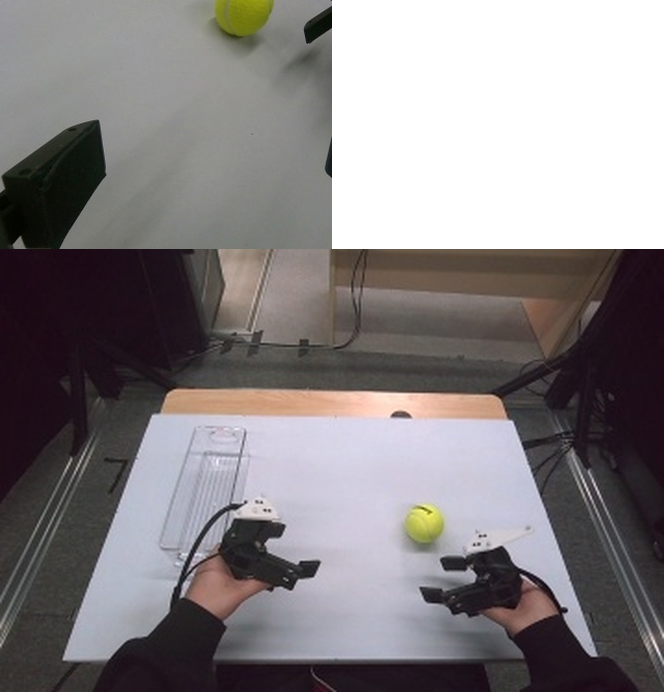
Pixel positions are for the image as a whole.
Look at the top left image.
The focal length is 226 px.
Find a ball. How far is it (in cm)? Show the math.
Location: (243, 16)
Endpoints: (216, 18), (268, 18)
Size in pixels = 268 - 216 = 52 px
True size ~ 5.7 cm
Distance from the camera = focal length * true size / size in pixels = 226 * 5.7 / 52 = 24.8 cm
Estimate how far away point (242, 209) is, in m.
0.184
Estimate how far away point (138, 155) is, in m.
0.182
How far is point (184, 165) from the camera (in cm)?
18.8
